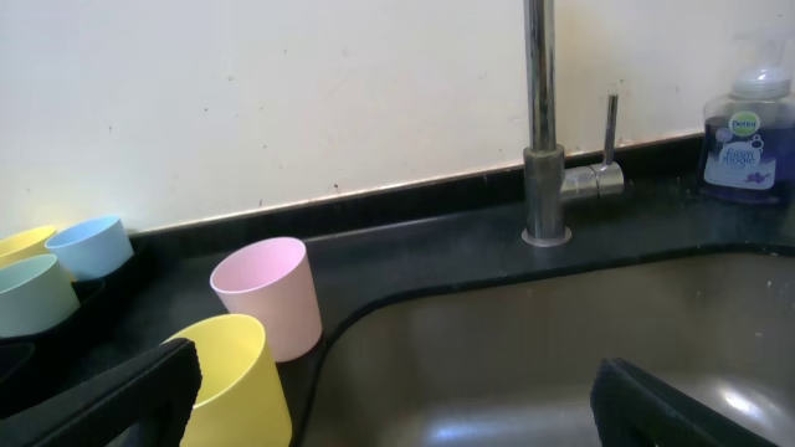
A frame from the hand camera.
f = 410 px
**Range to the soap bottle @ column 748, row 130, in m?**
0.380 m

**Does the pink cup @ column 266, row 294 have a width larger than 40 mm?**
yes

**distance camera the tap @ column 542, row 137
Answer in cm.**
36.9 cm

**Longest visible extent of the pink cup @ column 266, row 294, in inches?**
3.9 in

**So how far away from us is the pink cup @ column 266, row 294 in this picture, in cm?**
29.5 cm

